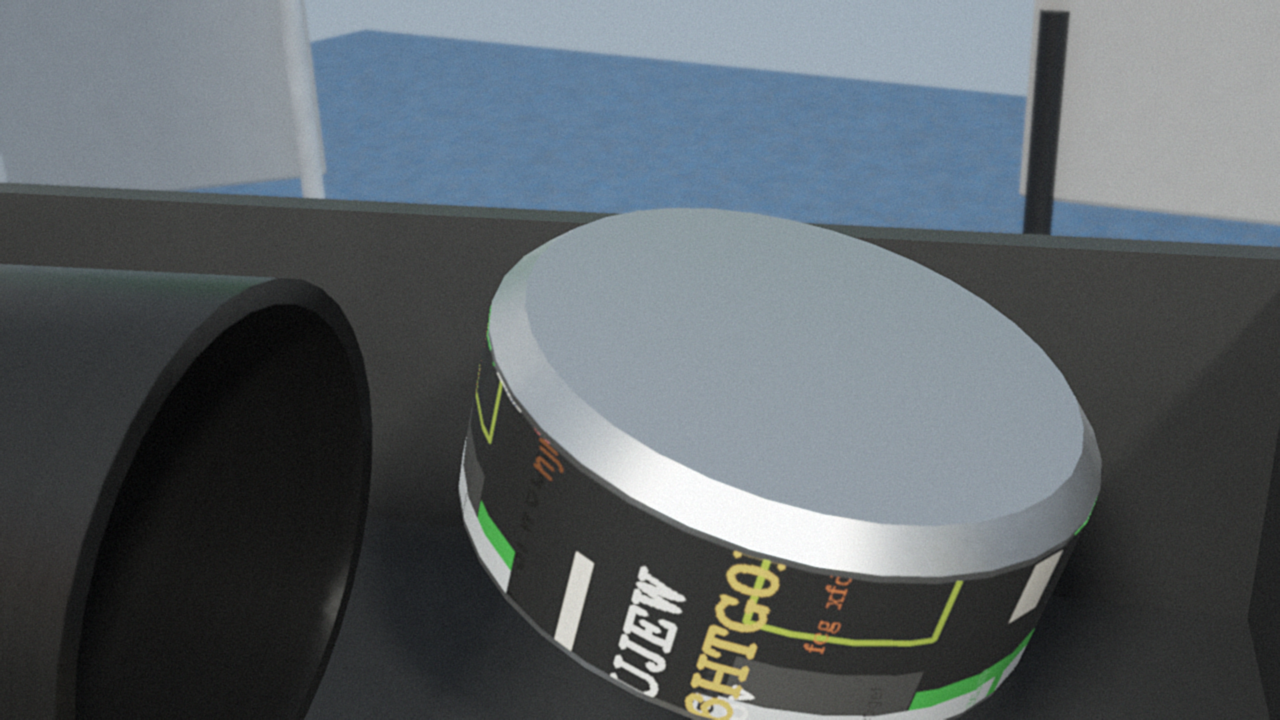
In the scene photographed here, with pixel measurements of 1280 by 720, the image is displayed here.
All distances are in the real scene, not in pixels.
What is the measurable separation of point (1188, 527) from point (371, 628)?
157mm

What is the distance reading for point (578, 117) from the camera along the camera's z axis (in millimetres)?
4485

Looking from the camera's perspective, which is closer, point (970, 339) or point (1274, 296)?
point (970, 339)

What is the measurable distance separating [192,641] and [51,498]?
2.52 inches

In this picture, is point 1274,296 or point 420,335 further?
point 420,335

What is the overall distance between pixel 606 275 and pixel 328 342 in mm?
39

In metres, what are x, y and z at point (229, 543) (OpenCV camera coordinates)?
(-0.057, 0.026, 0.193)

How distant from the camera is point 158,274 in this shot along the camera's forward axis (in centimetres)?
15.7

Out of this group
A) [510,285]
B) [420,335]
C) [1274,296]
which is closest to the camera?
[510,285]

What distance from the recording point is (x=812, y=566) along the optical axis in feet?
0.501

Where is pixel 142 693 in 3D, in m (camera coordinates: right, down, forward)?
(-0.066, 0.044, 0.183)

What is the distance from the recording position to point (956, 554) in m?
0.157

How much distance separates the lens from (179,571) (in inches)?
7.59

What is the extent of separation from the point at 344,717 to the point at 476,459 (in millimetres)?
86

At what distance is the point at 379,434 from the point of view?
0.987ft

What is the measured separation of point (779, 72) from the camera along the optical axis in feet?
16.485

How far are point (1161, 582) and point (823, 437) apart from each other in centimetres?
12.9

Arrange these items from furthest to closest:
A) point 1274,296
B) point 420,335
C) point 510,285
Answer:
point 420,335 → point 1274,296 → point 510,285

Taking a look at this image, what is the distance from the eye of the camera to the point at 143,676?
0.606 ft

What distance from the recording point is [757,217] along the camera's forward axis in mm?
218

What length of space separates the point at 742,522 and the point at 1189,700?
0.129 m

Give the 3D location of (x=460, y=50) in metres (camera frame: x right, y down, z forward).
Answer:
(-0.732, -1.262, 5.631)
